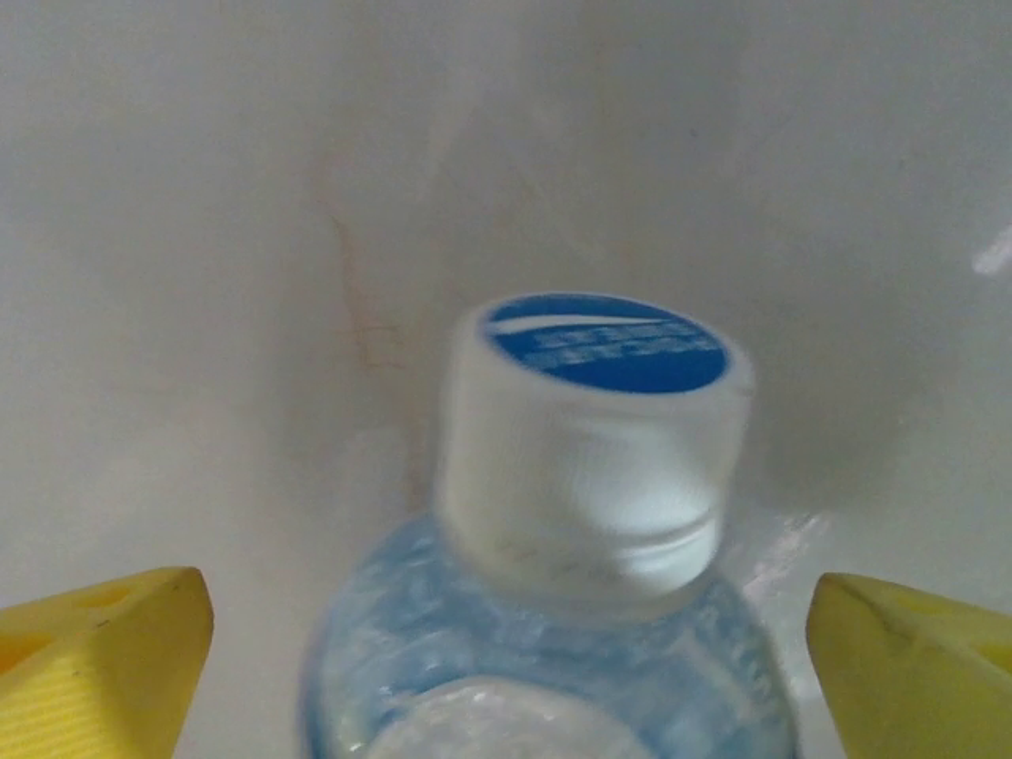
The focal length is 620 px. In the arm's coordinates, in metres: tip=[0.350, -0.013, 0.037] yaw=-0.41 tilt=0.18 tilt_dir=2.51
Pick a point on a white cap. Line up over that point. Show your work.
White cap: pixel (589, 419)
Spot straight below the gripper: (511, 601)
Gap right in the image ≈ 0.010 m
Gap up in the image ≈ 0.035 m
Image right, in the arm's axes = (cos(yaw), sin(yaw)) = (cos(-0.41), sin(-0.41)) = (0.917, -0.399)
Image up, in the arm's axes = (-sin(yaw), cos(yaw)) = (0.399, 0.917)
Move = gap right × image right + gap up × image up = 0.010 × (0.917, -0.399) + 0.035 × (0.399, 0.917) = (0.023, 0.028) m
New position = tip + move = (0.350, -0.013) + (0.023, 0.028) = (0.373, 0.015) m
Length of the move = √(0.023² + 0.028²) = 0.036 m
Already lined up (within 0.02 m)? 0.036 ≥ 0.02, so no
